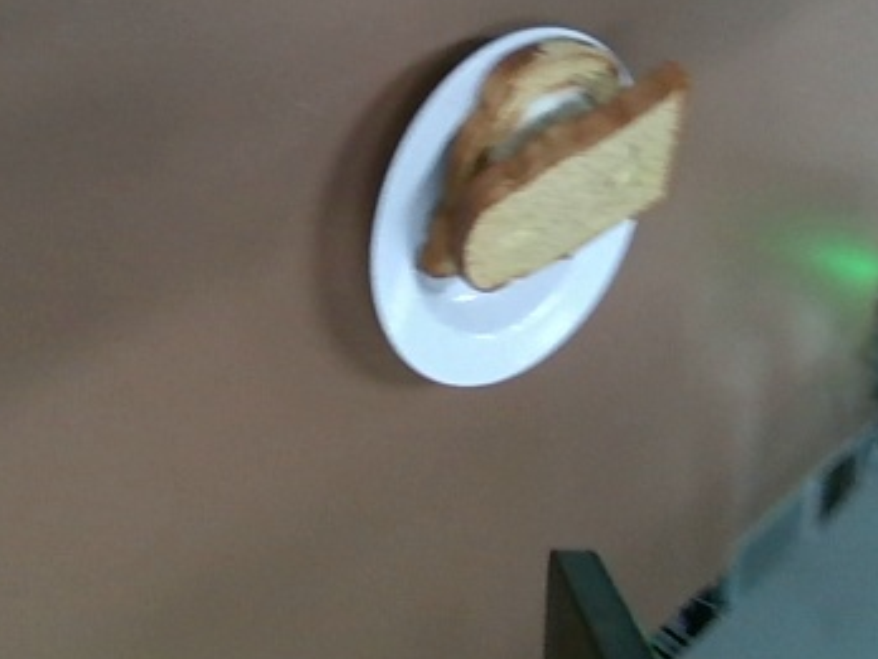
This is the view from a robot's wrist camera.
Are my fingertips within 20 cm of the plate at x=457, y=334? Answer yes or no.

no

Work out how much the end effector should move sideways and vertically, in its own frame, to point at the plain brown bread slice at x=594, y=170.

15.5 cm to the right, 6.4 cm up

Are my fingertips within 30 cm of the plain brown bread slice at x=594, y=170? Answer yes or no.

no

